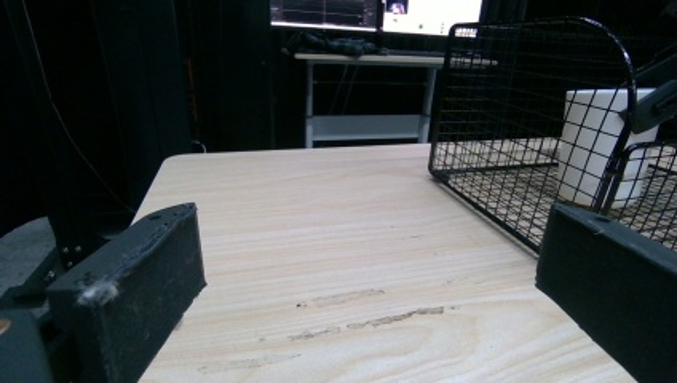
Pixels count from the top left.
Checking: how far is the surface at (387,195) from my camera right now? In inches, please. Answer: about 14.8in
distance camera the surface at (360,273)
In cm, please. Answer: about 24.7cm
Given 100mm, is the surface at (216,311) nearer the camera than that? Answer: no
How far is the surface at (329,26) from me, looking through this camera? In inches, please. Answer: about 76.6in
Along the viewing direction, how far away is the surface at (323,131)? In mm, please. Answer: about 1913mm
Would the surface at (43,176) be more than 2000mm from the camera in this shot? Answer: no
